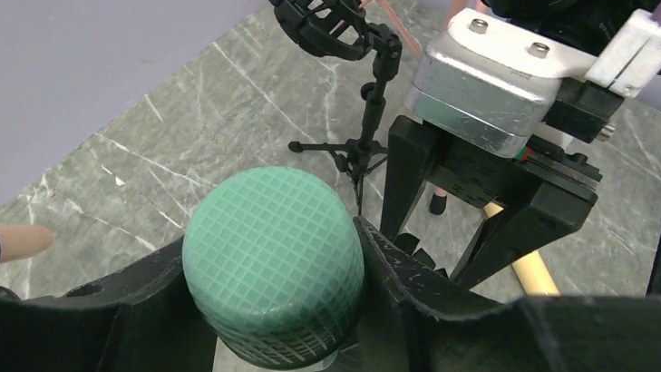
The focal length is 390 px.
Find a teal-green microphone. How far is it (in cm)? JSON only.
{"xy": [273, 251], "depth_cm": 8.9}
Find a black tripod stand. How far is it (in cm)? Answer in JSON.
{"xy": [364, 147], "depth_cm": 44.7}
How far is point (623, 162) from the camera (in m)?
0.564
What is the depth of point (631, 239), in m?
0.500
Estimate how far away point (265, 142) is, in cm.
55.7
